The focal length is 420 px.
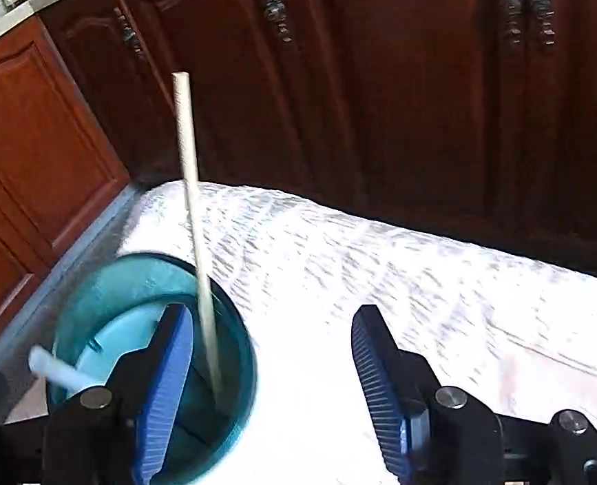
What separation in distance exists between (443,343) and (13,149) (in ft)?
3.952

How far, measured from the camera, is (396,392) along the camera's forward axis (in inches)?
3.33

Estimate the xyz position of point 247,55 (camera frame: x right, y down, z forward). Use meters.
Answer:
(-0.098, -0.371, 0.784)

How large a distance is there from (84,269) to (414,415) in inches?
55.03

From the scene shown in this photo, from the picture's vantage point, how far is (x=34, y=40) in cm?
94.9

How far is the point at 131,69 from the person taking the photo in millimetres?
955

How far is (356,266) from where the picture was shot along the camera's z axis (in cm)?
30.4

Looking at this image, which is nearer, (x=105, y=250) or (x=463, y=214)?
(x=463, y=214)

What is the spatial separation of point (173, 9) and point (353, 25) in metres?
0.393

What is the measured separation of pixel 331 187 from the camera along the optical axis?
3.239 ft

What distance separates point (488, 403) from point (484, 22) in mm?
542

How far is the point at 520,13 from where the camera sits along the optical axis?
49.0cm

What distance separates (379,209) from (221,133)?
1.389ft

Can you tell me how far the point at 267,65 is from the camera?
78.7 centimetres

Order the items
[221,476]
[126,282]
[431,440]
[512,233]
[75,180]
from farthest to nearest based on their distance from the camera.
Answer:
[75,180], [512,233], [221,476], [126,282], [431,440]

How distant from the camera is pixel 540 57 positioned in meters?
0.526

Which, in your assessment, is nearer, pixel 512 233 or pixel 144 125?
pixel 512 233

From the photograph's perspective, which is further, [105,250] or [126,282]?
[105,250]

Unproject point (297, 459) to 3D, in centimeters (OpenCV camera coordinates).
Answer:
(0.1, 15.0, 26.6)

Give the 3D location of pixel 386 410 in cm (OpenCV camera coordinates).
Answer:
(2.0, 3.7, 8.7)

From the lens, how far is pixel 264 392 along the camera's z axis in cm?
30.4

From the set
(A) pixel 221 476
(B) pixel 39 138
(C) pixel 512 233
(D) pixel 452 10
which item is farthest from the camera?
(B) pixel 39 138

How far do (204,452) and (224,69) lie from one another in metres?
0.818
